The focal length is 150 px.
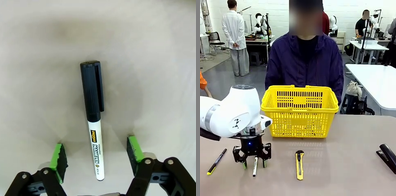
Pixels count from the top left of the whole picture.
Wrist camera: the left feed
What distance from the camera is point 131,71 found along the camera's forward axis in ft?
0.405

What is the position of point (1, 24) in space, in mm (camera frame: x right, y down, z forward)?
(-83, -66, 99)

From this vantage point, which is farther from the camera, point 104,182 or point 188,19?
point 104,182

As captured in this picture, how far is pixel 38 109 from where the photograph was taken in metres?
0.132

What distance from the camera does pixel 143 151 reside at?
0.159 m

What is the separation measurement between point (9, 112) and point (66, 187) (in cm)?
13.0

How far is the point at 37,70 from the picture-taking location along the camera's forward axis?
11.8 centimetres

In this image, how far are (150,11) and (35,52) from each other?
0.102 m

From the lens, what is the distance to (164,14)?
10.5 cm

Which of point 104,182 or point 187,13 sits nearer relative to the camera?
point 187,13

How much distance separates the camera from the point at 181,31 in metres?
0.111

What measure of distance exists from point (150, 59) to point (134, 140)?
75 mm

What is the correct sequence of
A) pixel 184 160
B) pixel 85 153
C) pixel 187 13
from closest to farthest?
pixel 187 13 < pixel 85 153 < pixel 184 160

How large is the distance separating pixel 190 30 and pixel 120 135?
0.412ft

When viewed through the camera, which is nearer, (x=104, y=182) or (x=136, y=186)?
(x=136, y=186)

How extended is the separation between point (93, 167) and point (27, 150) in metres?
0.081

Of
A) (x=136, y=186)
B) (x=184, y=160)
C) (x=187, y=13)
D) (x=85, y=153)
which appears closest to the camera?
(x=136, y=186)

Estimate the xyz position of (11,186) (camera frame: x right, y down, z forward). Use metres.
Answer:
(-0.058, 0.061, 0.076)

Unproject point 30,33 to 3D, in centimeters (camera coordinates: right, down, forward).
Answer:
(-5.5, -5.4, 10.5)

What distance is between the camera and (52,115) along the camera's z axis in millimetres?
135

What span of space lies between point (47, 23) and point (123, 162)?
6.54 inches

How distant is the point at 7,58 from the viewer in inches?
4.37

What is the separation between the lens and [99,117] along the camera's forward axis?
0.128 metres
